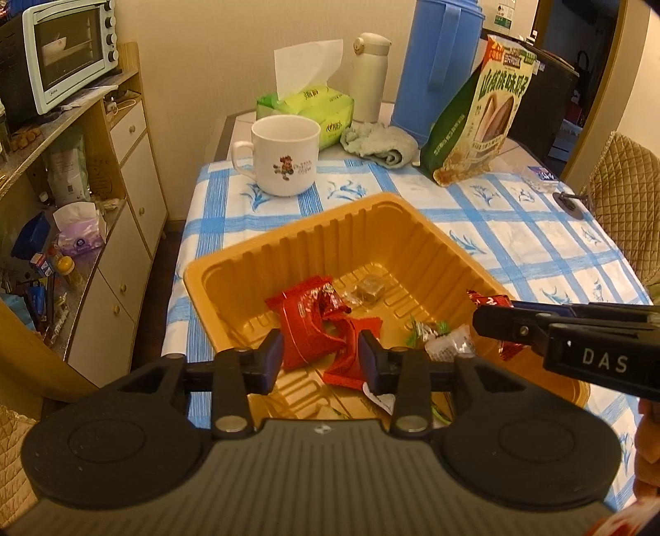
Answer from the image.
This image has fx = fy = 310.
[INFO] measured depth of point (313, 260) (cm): 27.3
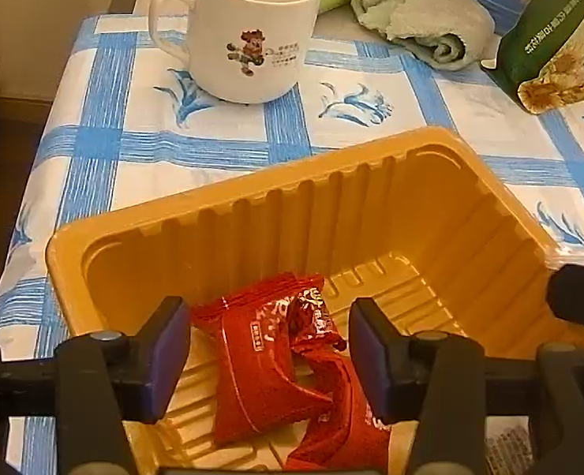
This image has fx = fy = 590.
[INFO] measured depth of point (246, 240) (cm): 26.3
